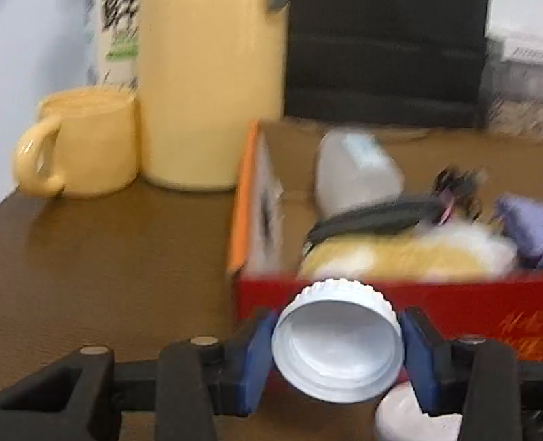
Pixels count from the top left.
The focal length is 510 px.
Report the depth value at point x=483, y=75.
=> 54.1 centimeters.
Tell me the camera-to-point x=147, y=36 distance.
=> 40.9 centimeters.
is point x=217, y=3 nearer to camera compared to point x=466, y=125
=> Yes.
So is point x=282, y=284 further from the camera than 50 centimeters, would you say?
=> No.
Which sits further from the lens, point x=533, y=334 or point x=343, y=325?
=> Point x=533, y=334.
